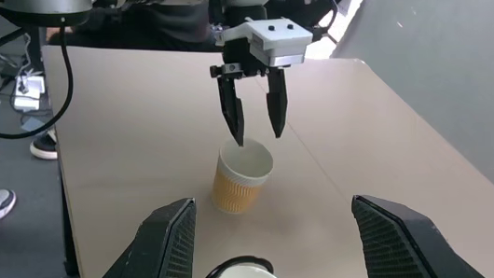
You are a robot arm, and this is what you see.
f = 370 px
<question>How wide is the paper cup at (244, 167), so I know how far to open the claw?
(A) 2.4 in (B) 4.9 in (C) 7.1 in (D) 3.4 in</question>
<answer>A</answer>
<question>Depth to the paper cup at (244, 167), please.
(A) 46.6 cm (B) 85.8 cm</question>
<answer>A</answer>
